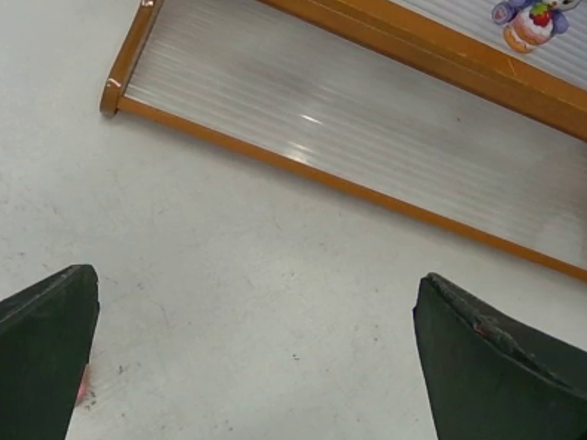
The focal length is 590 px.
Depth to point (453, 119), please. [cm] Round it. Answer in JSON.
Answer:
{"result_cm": 58}
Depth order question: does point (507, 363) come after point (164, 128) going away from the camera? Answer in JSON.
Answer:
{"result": false}
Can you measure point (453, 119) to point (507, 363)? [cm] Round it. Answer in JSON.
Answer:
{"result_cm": 51}
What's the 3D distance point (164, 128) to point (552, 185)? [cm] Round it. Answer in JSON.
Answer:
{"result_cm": 39}
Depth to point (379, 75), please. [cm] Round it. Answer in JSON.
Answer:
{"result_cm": 56}
